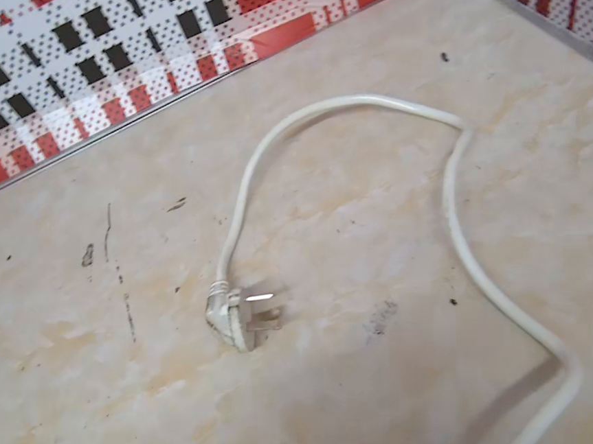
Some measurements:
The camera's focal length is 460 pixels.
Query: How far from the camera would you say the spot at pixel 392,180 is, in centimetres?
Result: Close to 30.4 centimetres.
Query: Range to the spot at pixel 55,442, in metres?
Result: The camera is 0.251 metres from the spot at pixel 55,442.
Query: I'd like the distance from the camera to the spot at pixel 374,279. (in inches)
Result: Estimated at 10.1 inches.
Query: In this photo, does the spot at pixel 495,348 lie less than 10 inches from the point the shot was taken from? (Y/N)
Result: Y
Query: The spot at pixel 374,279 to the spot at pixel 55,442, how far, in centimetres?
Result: About 20.0 centimetres.
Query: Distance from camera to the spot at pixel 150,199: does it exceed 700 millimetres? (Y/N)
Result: N
